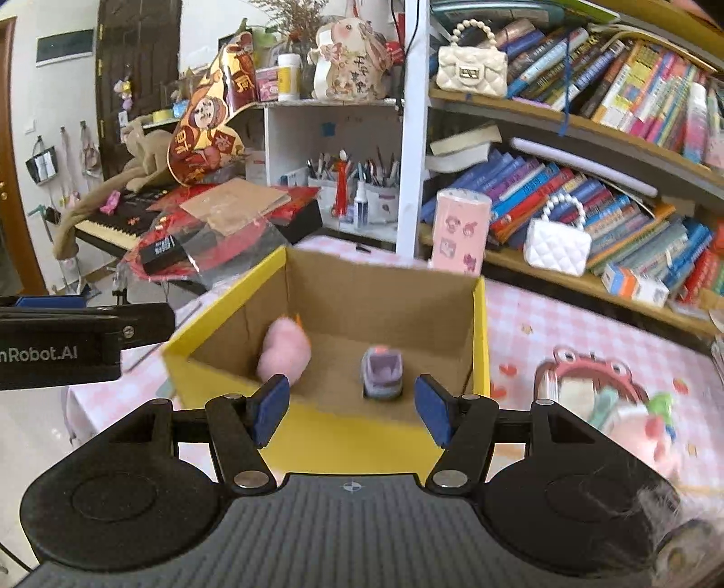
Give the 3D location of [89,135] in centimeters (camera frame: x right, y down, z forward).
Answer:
(-182.5, -116.4, 163.3)

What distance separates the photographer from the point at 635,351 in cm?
40.4

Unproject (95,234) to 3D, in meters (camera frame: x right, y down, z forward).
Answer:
(-0.768, -0.201, 0.798)

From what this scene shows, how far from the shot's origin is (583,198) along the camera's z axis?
0.506 m

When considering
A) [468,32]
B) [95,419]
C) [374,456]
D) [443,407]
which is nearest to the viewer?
[443,407]

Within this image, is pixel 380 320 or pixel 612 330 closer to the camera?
pixel 380 320

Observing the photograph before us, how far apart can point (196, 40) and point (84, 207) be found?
83.6 centimetres

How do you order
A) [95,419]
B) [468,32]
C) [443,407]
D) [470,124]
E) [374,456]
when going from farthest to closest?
[470,124] > [468,32] > [95,419] > [374,456] > [443,407]

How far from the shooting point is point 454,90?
485 mm

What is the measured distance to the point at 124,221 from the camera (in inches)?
32.57

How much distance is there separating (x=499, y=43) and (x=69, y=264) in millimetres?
2591

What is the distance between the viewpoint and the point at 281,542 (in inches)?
1.60

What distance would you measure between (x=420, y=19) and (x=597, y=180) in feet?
1.425

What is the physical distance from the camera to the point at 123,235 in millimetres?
750

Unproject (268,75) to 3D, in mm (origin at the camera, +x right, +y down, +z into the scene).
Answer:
(-212, -587, 724)

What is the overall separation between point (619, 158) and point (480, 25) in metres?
0.367

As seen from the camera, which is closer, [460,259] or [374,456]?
[374,456]

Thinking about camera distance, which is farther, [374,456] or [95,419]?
[95,419]

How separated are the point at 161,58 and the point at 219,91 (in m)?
0.979

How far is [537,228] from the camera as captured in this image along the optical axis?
1.714ft

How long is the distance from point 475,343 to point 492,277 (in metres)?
0.421

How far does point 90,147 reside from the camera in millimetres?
1672

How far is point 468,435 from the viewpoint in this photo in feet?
0.236
